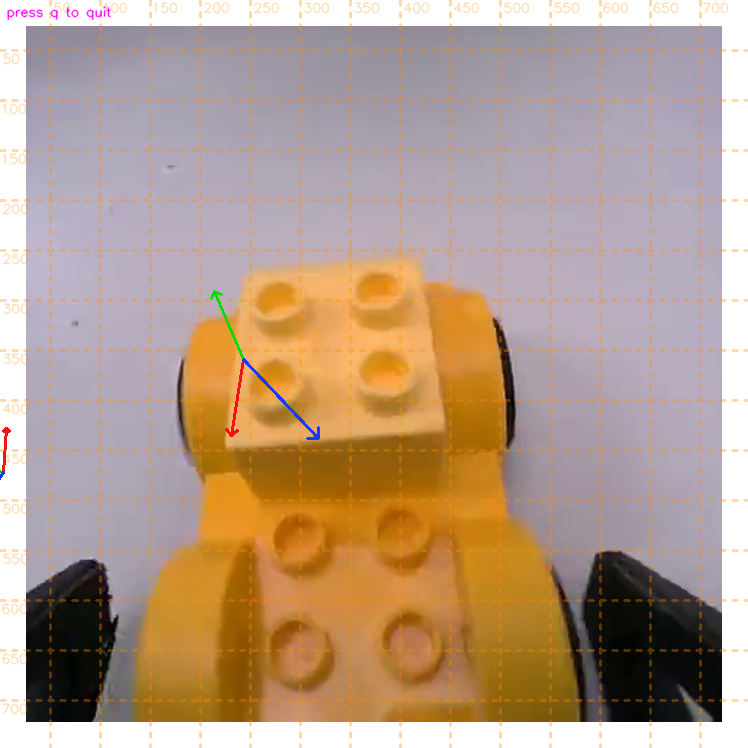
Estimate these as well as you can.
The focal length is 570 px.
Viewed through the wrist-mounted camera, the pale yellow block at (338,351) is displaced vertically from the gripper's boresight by 3.8 cm up.
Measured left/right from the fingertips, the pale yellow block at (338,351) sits 0.2 cm left.
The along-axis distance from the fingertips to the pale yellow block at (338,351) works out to 1.1 cm.
